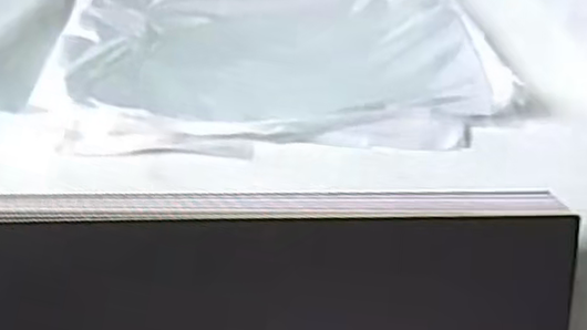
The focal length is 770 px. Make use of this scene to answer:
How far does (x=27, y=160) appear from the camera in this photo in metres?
0.387

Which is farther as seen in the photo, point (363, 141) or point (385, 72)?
point (385, 72)

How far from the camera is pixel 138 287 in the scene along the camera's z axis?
52.3cm

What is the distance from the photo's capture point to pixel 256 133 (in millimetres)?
416

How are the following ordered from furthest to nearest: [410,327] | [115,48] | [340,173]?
[410,327] > [115,48] > [340,173]

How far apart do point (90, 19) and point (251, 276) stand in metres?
0.214

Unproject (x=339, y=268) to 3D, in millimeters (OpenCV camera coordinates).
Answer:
(34, 77, 579)

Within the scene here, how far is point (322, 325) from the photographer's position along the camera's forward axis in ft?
1.876

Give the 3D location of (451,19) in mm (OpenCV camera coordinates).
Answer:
(107, -99, 524)

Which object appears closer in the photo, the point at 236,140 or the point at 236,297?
the point at 236,140

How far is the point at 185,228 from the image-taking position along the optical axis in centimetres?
54.1

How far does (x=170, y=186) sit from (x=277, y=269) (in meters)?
0.208

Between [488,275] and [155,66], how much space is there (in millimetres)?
291

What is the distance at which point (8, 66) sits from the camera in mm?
454

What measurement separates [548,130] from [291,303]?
231 millimetres

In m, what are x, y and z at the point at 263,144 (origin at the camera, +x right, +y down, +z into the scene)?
(-0.016, -0.011, 0.412)

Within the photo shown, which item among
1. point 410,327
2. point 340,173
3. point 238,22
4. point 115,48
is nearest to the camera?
point 340,173

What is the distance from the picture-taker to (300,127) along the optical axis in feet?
1.369

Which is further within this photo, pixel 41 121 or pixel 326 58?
pixel 326 58

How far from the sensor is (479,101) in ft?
1.454

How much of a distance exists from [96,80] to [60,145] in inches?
1.89

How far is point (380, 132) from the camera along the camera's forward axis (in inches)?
16.51
